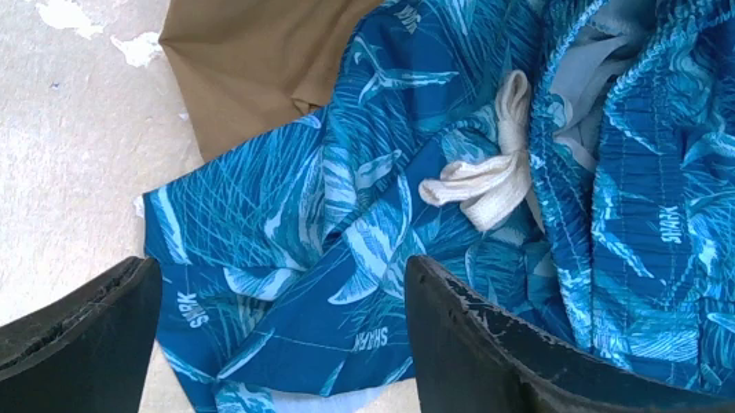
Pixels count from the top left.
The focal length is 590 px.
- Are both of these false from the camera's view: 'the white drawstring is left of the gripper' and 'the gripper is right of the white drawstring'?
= yes
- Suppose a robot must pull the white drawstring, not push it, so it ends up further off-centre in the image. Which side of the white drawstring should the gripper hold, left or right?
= right
